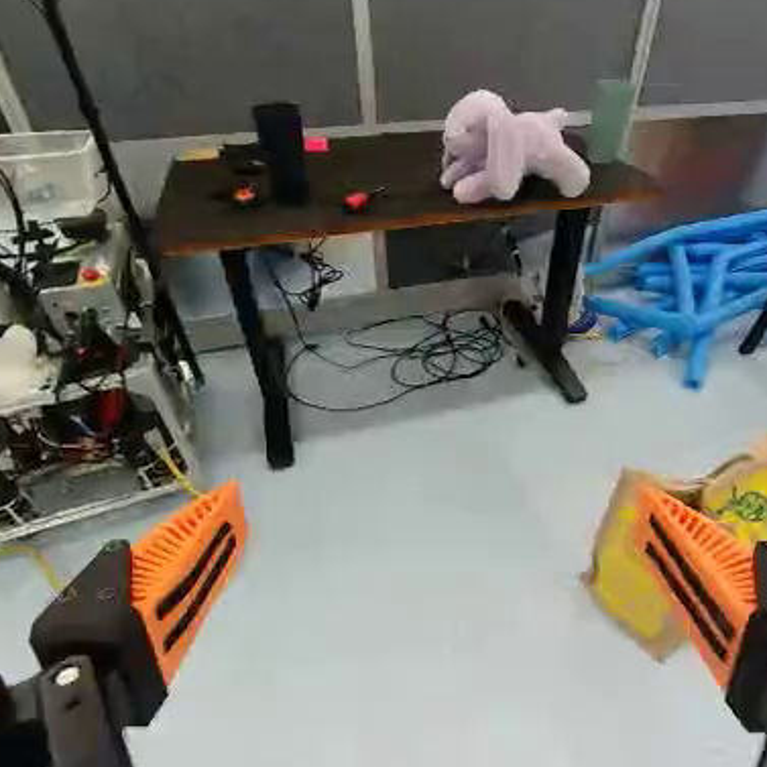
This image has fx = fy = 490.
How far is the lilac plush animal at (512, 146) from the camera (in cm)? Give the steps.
Physical size ≈ 25.6 cm
Edges: (444, 146), (568, 146)
Size in pixels = 568 − 444 = 124 px
Depth = focal length × physical size / size in pixels = 490 × 25.6 / 124 = 101.2 cm
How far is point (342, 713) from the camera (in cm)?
87.7
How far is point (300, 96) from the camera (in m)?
1.33
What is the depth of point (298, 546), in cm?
113.4
